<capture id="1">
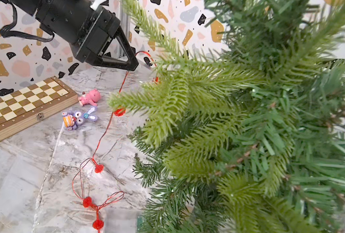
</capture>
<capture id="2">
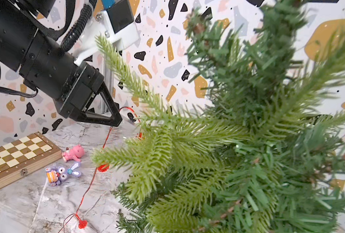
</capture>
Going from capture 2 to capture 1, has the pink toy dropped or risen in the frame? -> risen
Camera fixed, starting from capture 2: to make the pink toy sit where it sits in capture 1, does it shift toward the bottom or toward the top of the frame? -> toward the top
